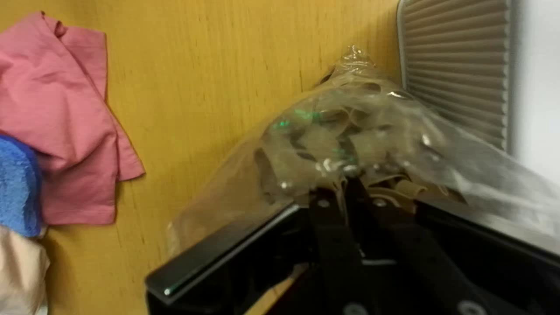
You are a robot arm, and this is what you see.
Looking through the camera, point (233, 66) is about 32.2 cm away.
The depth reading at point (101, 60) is 33.3 cm.
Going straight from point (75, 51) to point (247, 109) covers 18.4 cm.
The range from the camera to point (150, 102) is 34.2 cm.
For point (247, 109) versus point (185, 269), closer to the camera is point (185, 269).
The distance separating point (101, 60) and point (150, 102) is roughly 6.4 cm.
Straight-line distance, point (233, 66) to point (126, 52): 11.3 cm.
